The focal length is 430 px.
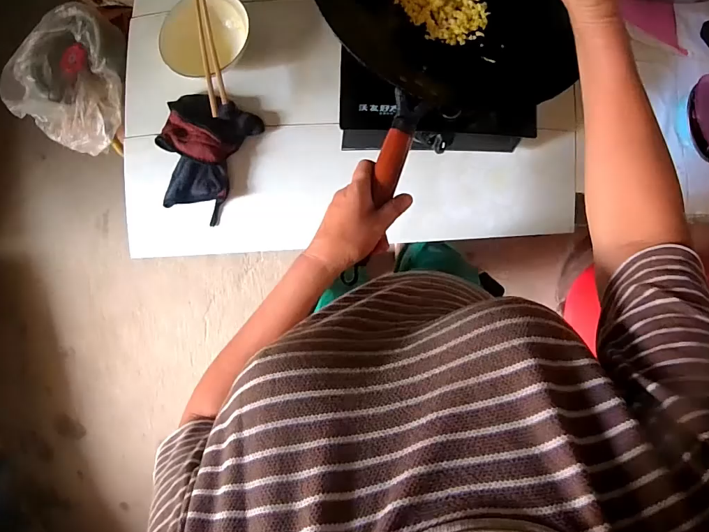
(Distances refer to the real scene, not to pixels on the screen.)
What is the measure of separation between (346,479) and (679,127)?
89.9 cm

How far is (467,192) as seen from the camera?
2.319 ft

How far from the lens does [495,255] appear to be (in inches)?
60.81

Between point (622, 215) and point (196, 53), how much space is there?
1.882ft

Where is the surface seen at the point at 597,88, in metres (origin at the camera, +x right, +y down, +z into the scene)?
(0.196, -0.143, 0.288)

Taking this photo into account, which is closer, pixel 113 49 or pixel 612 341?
pixel 612 341

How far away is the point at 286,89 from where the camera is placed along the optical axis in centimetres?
64.5

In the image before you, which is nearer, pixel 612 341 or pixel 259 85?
pixel 612 341

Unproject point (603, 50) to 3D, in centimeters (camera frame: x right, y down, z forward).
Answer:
(19.5, -17.0, 26.8)

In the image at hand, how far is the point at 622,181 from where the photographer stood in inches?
11.65

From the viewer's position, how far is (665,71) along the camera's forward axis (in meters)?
0.639

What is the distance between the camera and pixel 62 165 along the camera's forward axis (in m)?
1.291

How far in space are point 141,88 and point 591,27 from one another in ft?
2.101

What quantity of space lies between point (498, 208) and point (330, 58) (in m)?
0.384

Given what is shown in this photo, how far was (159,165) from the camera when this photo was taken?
24.74 inches

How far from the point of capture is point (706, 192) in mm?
698

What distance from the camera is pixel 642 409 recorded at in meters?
0.196

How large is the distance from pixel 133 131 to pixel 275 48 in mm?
271

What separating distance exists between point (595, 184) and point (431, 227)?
0.392 metres

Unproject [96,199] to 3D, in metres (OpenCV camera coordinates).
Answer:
(-0.952, -0.227, 1.365)
